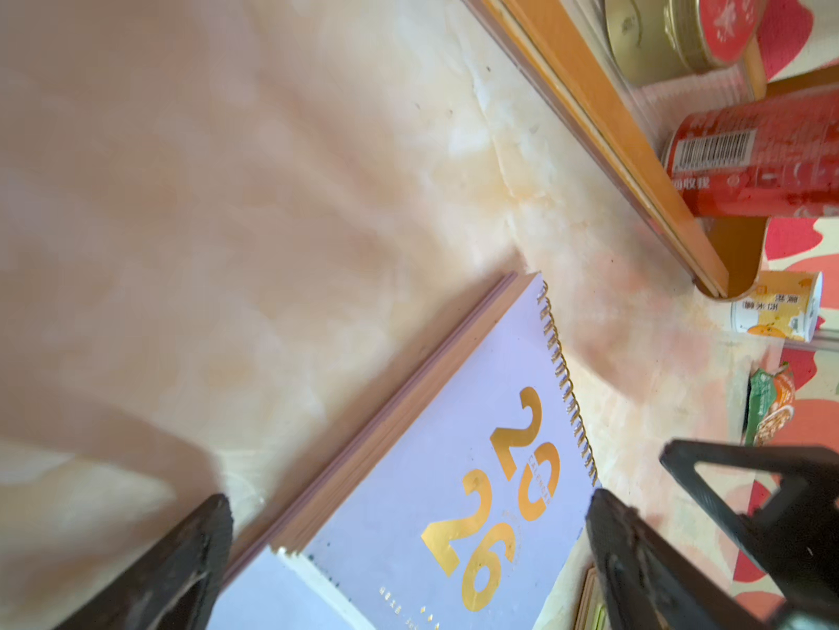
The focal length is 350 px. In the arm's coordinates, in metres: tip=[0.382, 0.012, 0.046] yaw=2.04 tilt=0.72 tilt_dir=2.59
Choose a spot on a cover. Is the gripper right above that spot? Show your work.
Cover: at (397, 518)
Spot straight below the gripper: (366, 473)
Offset right in the picture ≈ 0.012 m
Offset up in the picture ≈ -0.019 m
Picture right, in the arm's axes = (cos(yaw), sin(yaw)) = (cos(2.04), sin(2.04)) = (-0.452, 0.892)
Picture up, in the arm's axes = (-sin(yaw), cos(yaw)) = (-0.892, -0.452)
Move = offset right × picture right + offset up × picture up = 0.012 × (-0.452, 0.892) + (-0.019) × (-0.892, -0.452) = (0.012, 0.019) m
New position = tip + move = (0.382, 0.012) + (0.012, 0.019) = (0.394, 0.031) m
Distance to move = √(0.012² + 0.019²) = 0.022 m
Lined up (within 0.02 m)? 0.022 ≥ 0.02, so no
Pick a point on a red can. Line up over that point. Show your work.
Red can: at (790, 153)
Spot straight below the gripper: (366, 473)
Offset right in the picture ≈ 0.229 m
Offset up in the picture ≈ 0.115 m
Picture right, in the arm's axes = (cos(yaw), sin(yaw)) = (cos(2.04), sin(2.04)) = (-0.452, 0.892)
Picture up, in the arm's axes = (-sin(yaw), cos(yaw)) = (-0.892, -0.452)
Move = offset right × picture right + offset up × picture up = 0.229 × (-0.452, 0.892) + 0.115 × (-0.892, -0.452) = (-0.206, 0.152) m
New position = tip + move = (0.382, 0.012) + (-0.206, 0.152) = (0.176, 0.164) m
Distance to move = √((-0.206)² + 0.152²) = 0.256 m
Lined up before moving (within 0.02 m)? 0.256 ≥ 0.02, so no
